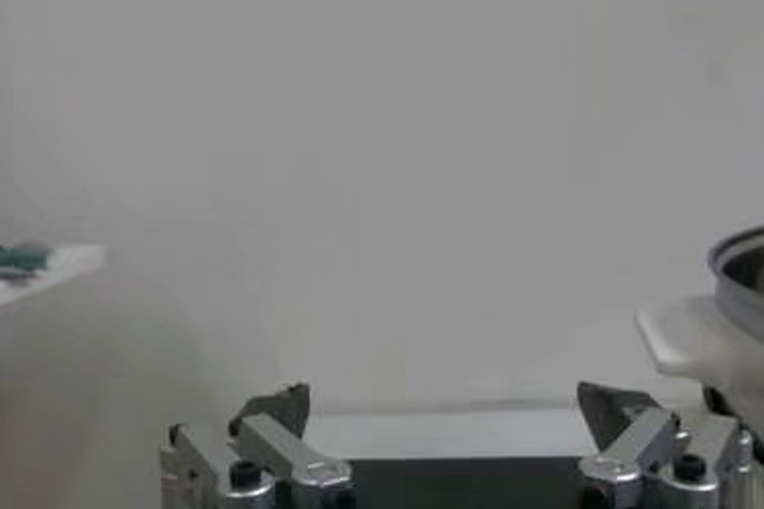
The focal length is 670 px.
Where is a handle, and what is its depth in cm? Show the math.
Position in the image: (701, 351)
Opposite edges: (644, 344), (758, 344)
Apparent size = 758 - 644 = 114 px
Physical size ≈ 4.8 cm
Distance from the camera = focal length × physical size / apparent size = 670 × 4.8 / 114 = 28.2 cm
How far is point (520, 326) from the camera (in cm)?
68.0
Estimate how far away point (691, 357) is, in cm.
28.6
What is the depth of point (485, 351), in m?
0.689
